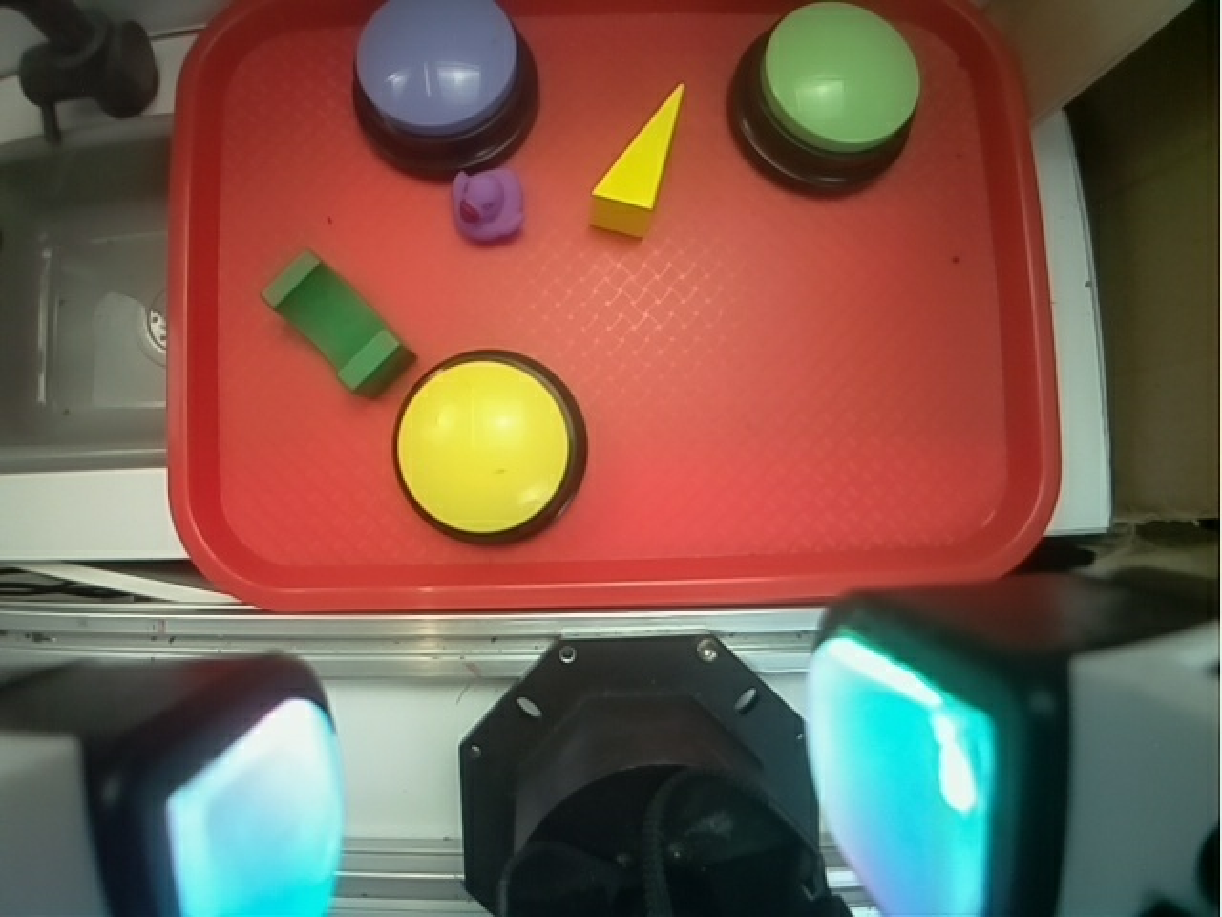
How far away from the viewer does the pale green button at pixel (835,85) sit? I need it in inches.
10.2in
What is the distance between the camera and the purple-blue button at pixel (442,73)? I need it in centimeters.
25.7cm
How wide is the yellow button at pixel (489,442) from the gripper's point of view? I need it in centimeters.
7.9cm
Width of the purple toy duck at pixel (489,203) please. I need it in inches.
1.2in
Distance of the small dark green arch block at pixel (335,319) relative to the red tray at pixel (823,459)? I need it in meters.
0.229m
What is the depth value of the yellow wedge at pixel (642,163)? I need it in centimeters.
25.8cm
